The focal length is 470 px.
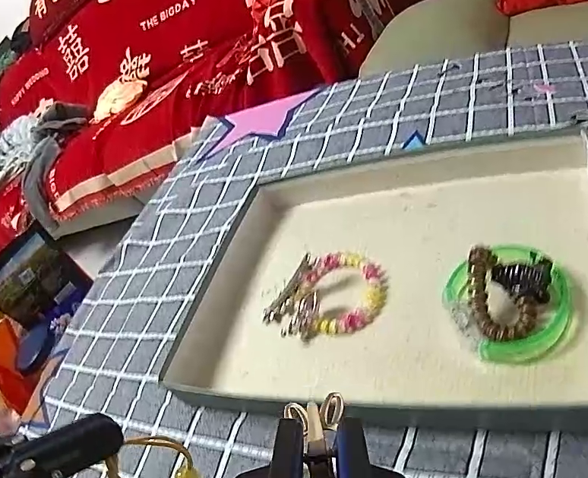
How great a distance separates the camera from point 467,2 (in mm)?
844

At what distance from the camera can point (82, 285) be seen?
2.562 ft

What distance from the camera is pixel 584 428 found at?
0.583 feet

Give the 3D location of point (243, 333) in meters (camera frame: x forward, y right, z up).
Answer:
(0.347, -0.039, -0.071)

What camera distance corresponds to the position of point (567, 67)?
1.333 ft

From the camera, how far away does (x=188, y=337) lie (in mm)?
338

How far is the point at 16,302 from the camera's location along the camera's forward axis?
29.21 inches

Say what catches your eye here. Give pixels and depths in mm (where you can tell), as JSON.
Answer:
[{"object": "pink-and-yellow bead bracelet", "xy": [366, 292]}, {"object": "cream tray", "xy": [207, 330], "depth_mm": 351}, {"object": "green bangle", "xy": [526, 346]}, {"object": "beige hair clip", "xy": [320, 414]}]

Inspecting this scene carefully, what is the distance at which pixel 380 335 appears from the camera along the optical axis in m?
0.28

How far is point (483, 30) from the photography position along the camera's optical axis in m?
0.76

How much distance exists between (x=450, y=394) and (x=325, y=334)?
99 mm

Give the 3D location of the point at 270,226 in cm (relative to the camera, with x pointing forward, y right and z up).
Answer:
(43.1, -2.1, 1.1)

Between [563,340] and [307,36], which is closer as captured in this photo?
[563,340]

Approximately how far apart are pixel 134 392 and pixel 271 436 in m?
0.15

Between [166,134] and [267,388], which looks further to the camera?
[166,134]

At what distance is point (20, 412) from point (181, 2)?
5.113ft

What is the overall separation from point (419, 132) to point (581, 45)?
0.770ft
